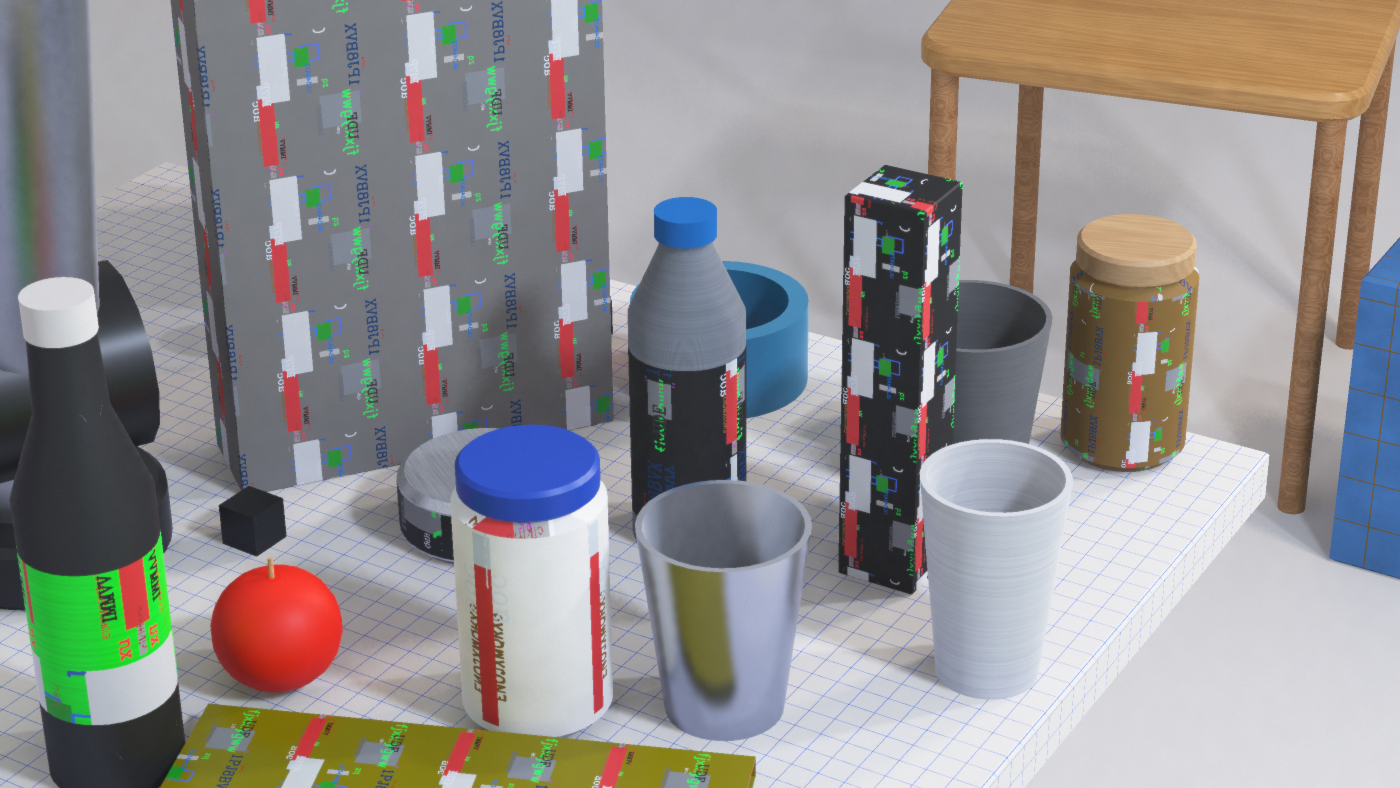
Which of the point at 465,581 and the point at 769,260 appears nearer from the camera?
the point at 465,581

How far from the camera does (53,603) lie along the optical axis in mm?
1175

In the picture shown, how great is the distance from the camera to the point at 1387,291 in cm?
262.4

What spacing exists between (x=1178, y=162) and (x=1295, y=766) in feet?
4.300

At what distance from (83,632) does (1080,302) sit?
0.535 metres

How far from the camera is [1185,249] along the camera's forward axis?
1.413 m

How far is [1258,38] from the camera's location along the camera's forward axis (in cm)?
276.6

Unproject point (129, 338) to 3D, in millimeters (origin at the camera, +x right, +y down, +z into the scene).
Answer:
(-271, -26, 1336)

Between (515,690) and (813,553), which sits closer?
(515,690)

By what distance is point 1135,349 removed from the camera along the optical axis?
1.419 metres

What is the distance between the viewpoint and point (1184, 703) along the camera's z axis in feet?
8.434

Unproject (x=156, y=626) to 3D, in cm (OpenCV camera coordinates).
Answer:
(-23.2, 9.9, 119.9)

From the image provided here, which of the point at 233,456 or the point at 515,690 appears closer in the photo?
the point at 515,690

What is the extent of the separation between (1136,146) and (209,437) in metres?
2.355

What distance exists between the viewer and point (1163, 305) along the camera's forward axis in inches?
55.49

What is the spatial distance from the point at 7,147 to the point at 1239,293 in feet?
7.463

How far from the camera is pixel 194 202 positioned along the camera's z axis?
1.418 metres
